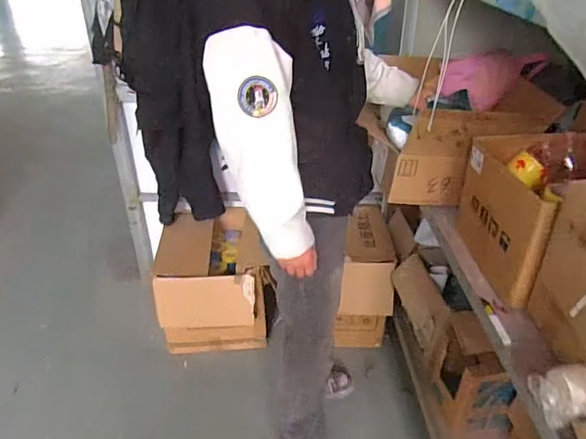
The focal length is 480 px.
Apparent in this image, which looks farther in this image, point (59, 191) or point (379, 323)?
point (59, 191)

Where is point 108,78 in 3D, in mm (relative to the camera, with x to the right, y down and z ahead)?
(-591, -453, 1536)

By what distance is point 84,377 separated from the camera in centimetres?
186.5

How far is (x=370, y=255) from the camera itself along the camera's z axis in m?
1.689

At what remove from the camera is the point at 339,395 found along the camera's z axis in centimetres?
159.0

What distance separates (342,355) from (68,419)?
3.451ft

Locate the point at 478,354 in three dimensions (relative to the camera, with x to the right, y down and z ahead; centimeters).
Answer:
(49.3, 36.1, 127.2)

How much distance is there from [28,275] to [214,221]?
37.61 inches

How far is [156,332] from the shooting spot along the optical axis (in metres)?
1.910

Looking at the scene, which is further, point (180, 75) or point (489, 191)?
point (180, 75)

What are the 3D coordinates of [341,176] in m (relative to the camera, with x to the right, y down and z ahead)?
(0.113, -0.101, 1.122)

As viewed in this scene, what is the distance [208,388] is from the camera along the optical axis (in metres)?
1.747

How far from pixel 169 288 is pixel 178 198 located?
337mm

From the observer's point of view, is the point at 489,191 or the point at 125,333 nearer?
the point at 489,191

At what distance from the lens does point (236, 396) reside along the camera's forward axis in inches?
67.96

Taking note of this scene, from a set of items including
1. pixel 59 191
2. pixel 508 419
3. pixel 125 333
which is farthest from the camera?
pixel 59 191

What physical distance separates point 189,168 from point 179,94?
26.8 cm

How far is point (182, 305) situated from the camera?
1621 millimetres

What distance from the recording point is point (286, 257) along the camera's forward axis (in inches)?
40.44

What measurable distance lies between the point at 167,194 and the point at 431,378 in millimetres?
1082

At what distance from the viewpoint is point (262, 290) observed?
5.382ft

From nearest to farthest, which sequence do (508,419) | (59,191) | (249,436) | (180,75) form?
(508,419)
(180,75)
(249,436)
(59,191)

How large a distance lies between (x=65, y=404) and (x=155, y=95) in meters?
1.236
